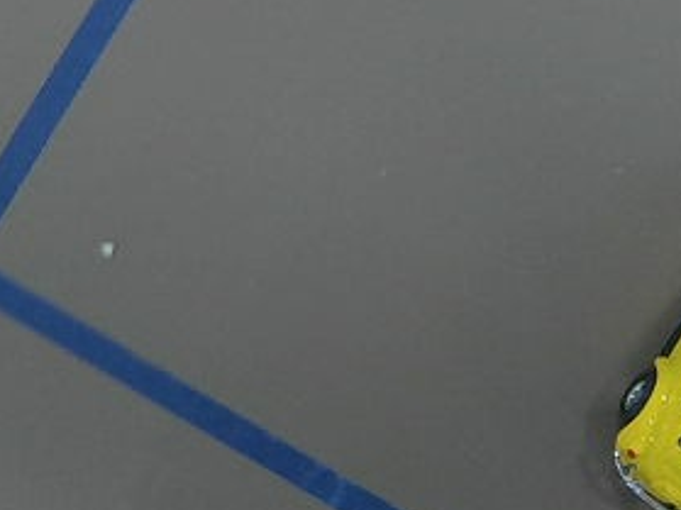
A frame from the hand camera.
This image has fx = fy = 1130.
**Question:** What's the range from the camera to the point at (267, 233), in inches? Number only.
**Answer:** 13.8

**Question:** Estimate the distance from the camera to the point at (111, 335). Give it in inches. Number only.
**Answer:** 13.8

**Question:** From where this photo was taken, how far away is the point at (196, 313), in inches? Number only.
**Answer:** 13.8

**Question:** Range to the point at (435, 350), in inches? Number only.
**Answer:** 14.2

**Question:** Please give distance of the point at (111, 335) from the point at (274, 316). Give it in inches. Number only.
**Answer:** 2.0

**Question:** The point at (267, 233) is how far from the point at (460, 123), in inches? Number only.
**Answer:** 2.7

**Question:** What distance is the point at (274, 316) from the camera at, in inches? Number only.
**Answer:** 13.9

